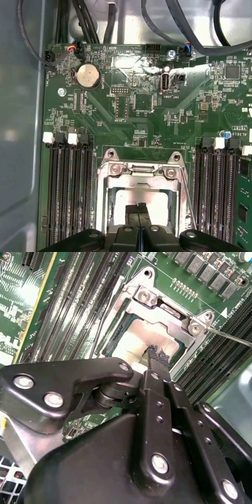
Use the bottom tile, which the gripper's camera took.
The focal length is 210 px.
[request] How far does the cpu at (140, 338) lie from the point of view of this shot in mm? Just the number.
[reply] 158
[request] what is distance of the spot at (89, 451) to the camera
[mm] Just the number.
[reply] 64
[request] What's the distance from my viewpoint to the spot at (244, 334) in mm? Just the number.
[reply] 163
[request] Between the spot at (98, 305) and the spot at (106, 360), what's closest to the camera?
[reply] spot at (106, 360)
